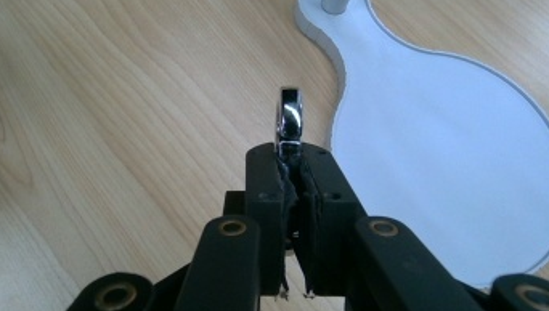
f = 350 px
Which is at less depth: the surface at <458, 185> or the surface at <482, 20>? The surface at <458, 185>
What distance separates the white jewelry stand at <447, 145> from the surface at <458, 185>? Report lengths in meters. ~0.029 m
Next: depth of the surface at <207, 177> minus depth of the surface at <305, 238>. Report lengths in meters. ~0.148 m
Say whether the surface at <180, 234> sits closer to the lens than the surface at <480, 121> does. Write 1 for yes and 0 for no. 1
